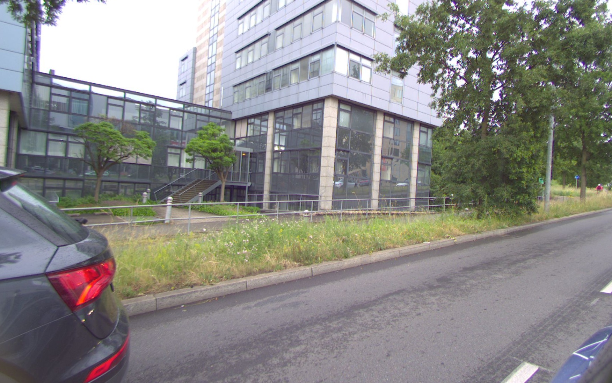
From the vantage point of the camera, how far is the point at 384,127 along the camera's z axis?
90.7ft

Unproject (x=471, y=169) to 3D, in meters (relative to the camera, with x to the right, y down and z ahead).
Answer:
(6.24, -0.81, 13.07)

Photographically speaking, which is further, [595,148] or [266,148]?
[266,148]

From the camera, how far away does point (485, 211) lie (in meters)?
11.9

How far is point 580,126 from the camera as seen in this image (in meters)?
21.5

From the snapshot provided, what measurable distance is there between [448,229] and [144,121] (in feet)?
110

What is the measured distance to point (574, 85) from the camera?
11415 mm

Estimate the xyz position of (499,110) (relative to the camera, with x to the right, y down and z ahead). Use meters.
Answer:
(7.24, -2.91, 12.89)

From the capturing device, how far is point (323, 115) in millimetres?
24428

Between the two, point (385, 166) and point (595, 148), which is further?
point (385, 166)

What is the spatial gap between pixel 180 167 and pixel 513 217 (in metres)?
27.9

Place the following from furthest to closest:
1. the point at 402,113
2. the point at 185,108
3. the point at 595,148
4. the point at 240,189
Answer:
the point at 240,189
the point at 185,108
the point at 402,113
the point at 595,148

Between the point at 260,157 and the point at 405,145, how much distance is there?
15.6 meters

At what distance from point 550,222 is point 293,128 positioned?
1849 centimetres

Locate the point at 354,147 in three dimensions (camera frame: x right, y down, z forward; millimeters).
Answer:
(3642, -3149, 25791)

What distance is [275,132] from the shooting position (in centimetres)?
2957

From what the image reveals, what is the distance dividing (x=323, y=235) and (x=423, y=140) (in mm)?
26408

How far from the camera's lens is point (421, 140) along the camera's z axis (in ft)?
101

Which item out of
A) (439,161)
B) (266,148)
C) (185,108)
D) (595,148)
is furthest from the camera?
(185,108)

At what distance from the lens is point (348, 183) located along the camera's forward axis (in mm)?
25404

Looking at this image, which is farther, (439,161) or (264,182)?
(264,182)

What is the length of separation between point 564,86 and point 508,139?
2.69 metres

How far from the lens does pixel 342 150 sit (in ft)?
81.8
